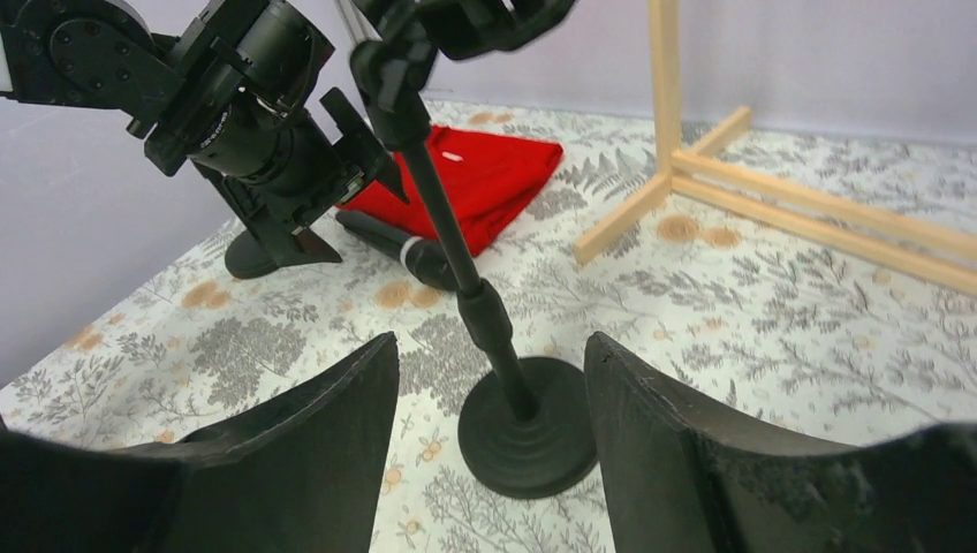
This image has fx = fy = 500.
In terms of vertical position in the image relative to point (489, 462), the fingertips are further up.
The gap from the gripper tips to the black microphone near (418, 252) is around 346 mm.
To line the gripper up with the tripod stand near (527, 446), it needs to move 24 mm right.
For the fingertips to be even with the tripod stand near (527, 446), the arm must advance 50 mm.
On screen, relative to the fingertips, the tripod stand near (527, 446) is lower.
